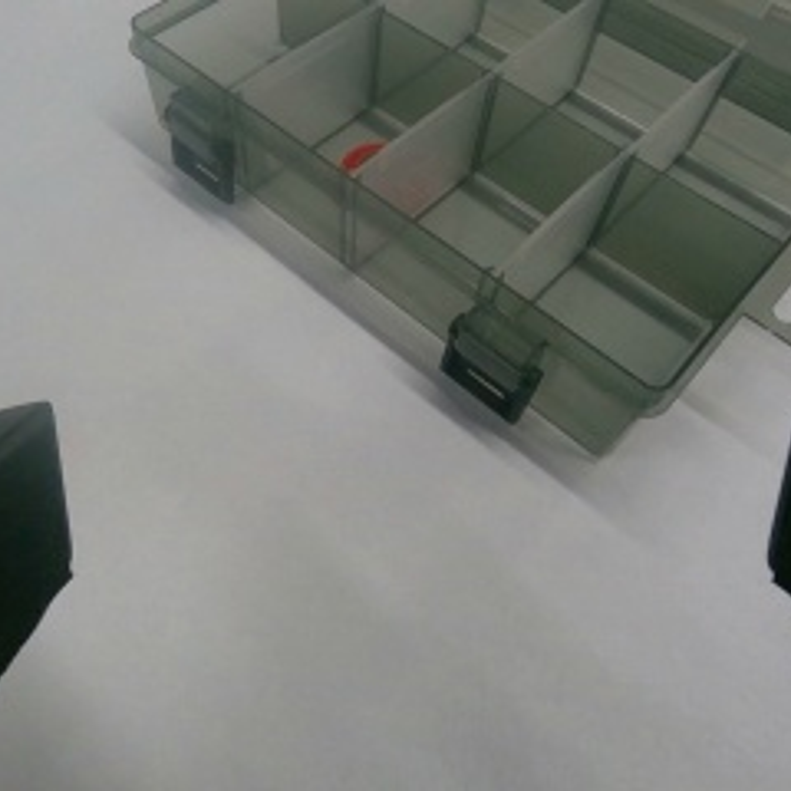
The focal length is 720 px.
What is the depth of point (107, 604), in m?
0.178
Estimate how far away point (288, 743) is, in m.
0.164
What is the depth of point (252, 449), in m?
0.200
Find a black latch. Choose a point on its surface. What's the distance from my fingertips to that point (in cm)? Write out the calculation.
Where the fingertips would meet: at (404, 436), depth ≈ 11.2 cm
Black latch: at (202, 143), depth ≈ 22.1 cm
Ahead = object depth − fingertip depth = 22.1 − 11.2 = 10.9 cm
Right of the fingertips ≈ -5.4 cm
Down from the fingertips ≈ -8.4 cm
Total distance = √(ahead² + right² + down²) = √(10.9² + (-5.4)² + (-8.4)²) = 14.8 cm
